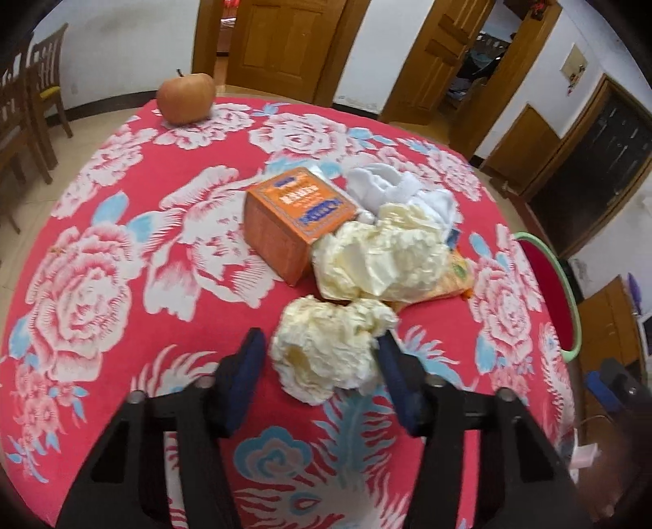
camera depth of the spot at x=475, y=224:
26.2 centimeters
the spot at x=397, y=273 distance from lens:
10.6 centimeters
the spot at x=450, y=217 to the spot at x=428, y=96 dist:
239.8 centimeters
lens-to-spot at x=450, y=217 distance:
16.5 centimeters
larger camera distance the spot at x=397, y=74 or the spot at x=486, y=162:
the spot at x=486, y=162
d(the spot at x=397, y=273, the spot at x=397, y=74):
177.8 centimeters
